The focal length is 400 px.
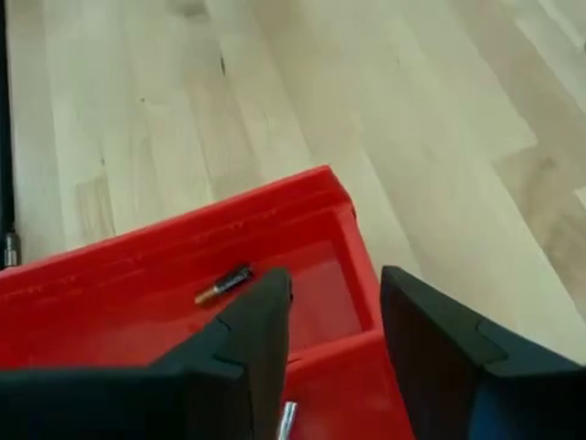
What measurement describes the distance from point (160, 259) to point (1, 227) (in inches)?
8.02

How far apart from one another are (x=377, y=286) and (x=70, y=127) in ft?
1.144

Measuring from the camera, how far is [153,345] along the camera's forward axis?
31.5 centimetres

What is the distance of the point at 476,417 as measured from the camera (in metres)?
0.060

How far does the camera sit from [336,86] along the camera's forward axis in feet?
1.260

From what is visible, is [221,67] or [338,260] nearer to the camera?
[338,260]

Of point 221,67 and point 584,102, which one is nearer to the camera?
point 584,102

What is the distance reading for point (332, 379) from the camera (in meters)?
0.289

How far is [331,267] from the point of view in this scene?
1.048 ft

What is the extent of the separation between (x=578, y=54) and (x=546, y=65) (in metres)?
0.032

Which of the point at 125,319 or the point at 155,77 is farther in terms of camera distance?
the point at 155,77

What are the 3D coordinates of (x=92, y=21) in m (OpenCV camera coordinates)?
(-0.234, -0.231, 0.461)

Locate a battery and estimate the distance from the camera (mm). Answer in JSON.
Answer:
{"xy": [226, 284], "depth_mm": 311}

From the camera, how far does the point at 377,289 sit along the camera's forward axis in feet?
0.855

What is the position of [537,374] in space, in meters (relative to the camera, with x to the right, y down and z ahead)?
(0.031, 0.020, 0.050)

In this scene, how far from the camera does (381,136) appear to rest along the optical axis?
358mm

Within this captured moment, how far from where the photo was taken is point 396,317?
0.091 m

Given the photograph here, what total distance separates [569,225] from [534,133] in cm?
8.6
